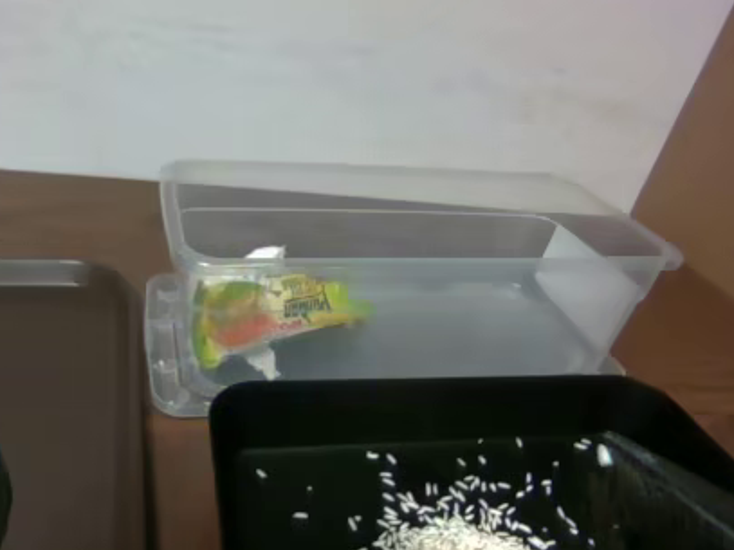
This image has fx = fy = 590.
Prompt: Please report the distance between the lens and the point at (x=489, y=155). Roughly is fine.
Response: It's roughly 0.66m from the lens.

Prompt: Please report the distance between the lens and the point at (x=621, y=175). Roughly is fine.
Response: It's roughly 0.72m from the lens.

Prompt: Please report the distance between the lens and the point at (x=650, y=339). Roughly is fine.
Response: It's roughly 0.51m from the lens.

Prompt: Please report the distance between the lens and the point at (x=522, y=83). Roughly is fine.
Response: It's roughly 0.63m from the lens.

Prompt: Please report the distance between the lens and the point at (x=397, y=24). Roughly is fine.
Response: It's roughly 0.56m from the lens.

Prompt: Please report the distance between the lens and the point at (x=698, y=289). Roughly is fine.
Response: It's roughly 0.62m from the lens.

